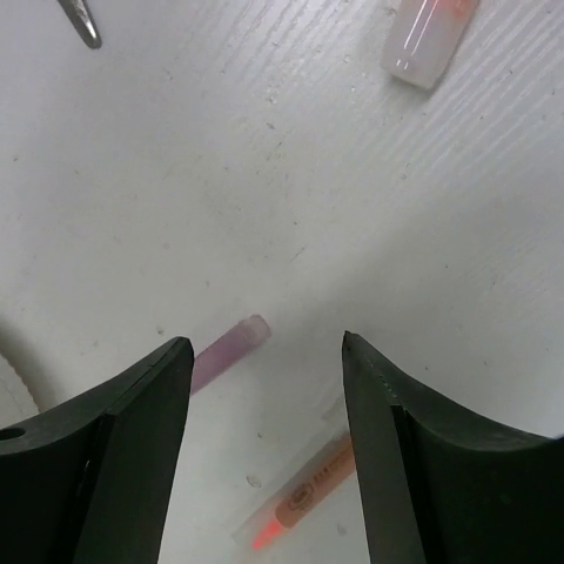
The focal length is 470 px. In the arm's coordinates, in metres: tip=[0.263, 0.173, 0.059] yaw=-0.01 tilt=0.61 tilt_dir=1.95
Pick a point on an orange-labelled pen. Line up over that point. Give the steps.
Orange-labelled pen: at (336, 467)
Where the gripper would land: (292, 309)
Gap right in the picture ≈ 0.019 m
Gap up in the picture ≈ -0.071 m
Picture right, in the arm's axes = (cos(yaw), sin(yaw)) = (cos(-0.01), sin(-0.01)) = (1.000, -0.010)
Picture up, in the arm's axes = (-sin(yaw), cos(yaw)) = (0.010, 1.000)
Move = gap right * picture right + gap up * picture up = 0.019 * (1.000, -0.010) + (-0.071) * (0.010, 1.000) = (0.018, -0.071) m
New position = tip + move = (0.263, 0.173) + (0.018, -0.071) = (0.281, 0.102) m
Length of the move = sqrt(0.018^2 + (-0.071)^2) = 0.073 m
Lined up before the move (within 0.02 m)? 0.073 >= 0.02, so no
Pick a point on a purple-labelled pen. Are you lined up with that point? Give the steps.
Purple-labelled pen: at (250, 331)
Where the gripper would land: (292, 309)
Gap right in the picture ≈ -0.017 m
Gap up in the picture ≈ -0.011 m
Picture right, in the arm's axes = (cos(yaw), sin(yaw)) = (cos(-0.01), sin(-0.01)) = (1.000, -0.010)
Picture up, in the arm's axes = (-sin(yaw), cos(yaw)) = (0.010, 1.000)
Move = gap right * picture right + gap up * picture up = -0.017 * (1.000, -0.010) + (-0.011) * (0.010, 1.000) = (-0.017, -0.011) m
New position = tip + move = (0.263, 0.173) + (-0.017, -0.011) = (0.246, 0.162) m
Length of the move = sqrt((-0.017)^2 + (-0.011)^2) = 0.02025 m
Lined up (within 0.02 m)? 0.02025 >= 0.02, so no
